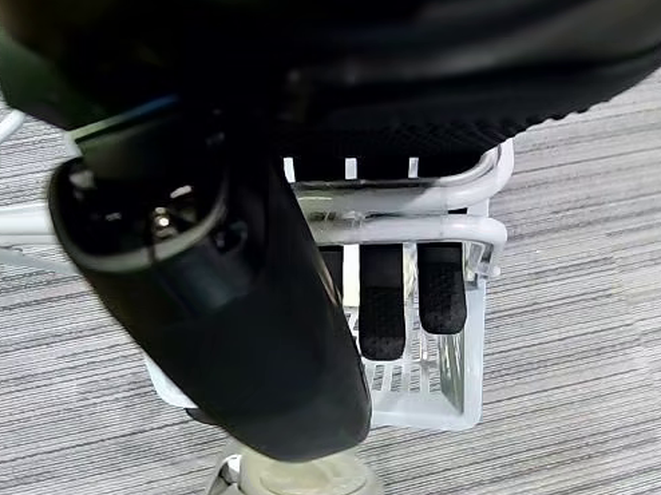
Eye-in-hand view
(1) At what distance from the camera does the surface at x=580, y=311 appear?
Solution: ~55.6 centimetres
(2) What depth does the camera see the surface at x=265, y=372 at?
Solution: ~5.9 centimetres
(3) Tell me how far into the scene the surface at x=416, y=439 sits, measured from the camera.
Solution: ~51.3 centimetres
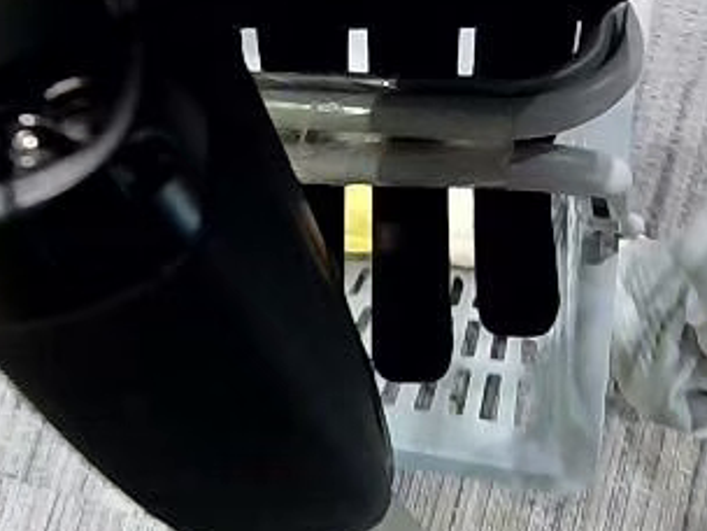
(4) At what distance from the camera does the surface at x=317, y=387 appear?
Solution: ~6.6 centimetres
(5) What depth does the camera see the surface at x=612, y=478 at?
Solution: ~56.4 centimetres
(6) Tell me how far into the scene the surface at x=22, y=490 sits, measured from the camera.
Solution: ~58.6 centimetres
